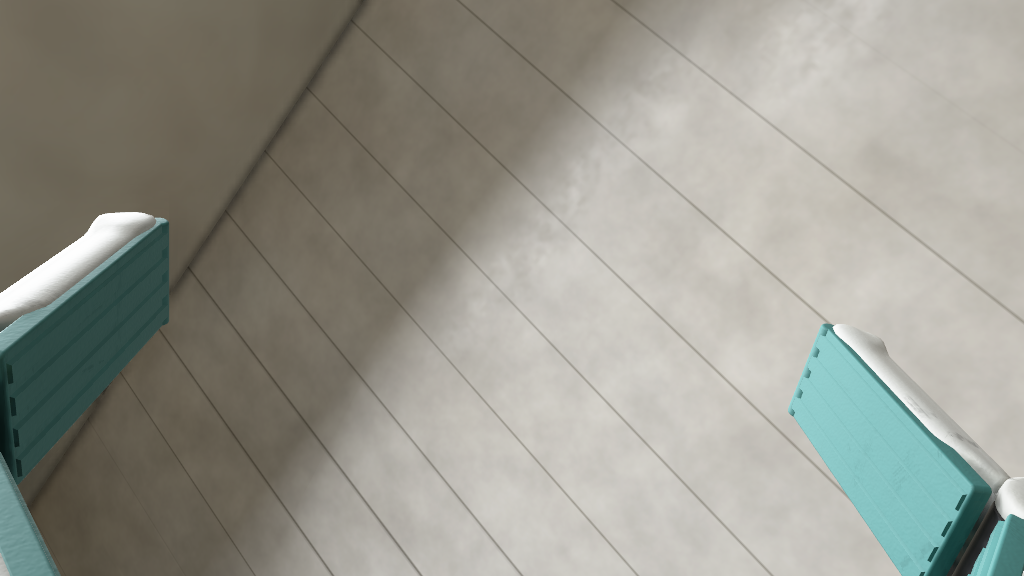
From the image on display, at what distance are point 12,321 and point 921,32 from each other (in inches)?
63.70

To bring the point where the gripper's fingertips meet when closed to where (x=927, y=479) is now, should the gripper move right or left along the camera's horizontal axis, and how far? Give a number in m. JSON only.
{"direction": "right", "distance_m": 0.075}

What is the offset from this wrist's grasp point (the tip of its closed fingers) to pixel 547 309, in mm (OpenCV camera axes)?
(84, 42, 1568)

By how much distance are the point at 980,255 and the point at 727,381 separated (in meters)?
0.508

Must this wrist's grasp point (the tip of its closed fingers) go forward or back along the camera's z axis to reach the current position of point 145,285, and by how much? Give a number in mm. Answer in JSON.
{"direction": "back", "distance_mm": 21}

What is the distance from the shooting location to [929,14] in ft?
4.623

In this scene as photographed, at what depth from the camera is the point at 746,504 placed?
5.029 ft

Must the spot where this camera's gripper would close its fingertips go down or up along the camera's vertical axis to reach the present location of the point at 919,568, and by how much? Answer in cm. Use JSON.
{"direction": "down", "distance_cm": 4.1}

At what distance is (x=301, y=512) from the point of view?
2.048m

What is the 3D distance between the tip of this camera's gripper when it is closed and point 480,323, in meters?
1.648

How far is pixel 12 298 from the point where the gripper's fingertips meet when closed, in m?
0.093

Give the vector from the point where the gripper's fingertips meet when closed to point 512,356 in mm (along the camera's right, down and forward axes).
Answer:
(4, 153, 1604)

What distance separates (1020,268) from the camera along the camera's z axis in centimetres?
133.6

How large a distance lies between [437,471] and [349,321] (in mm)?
455

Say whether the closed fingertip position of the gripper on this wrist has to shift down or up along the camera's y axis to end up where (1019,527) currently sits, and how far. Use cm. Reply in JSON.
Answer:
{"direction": "down", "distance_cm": 2.9}

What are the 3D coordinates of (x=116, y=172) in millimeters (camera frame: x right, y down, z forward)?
(-961, -281, 1849)

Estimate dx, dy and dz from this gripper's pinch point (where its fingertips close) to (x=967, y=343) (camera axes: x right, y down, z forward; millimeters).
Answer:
(822, 93, 1196)

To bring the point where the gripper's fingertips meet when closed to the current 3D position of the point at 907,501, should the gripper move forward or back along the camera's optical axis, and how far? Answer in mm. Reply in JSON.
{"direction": "back", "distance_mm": 35}

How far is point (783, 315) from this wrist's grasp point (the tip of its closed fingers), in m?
1.444

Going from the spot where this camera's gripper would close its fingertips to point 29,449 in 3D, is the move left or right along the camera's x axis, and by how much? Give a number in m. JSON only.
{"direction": "left", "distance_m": 0.072}
